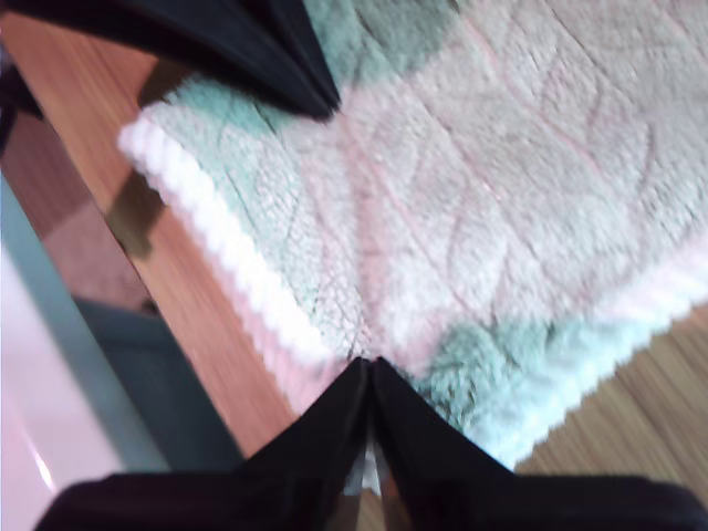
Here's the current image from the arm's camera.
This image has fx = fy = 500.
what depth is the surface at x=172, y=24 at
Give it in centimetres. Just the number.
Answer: 10.9
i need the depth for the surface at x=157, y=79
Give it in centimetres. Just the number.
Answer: 15.9
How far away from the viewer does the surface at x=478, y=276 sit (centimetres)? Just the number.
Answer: 12.7
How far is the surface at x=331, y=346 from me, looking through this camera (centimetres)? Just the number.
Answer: 13.2
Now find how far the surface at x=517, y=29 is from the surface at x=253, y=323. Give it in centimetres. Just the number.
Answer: 10.8
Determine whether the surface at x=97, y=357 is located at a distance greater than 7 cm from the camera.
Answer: Yes.
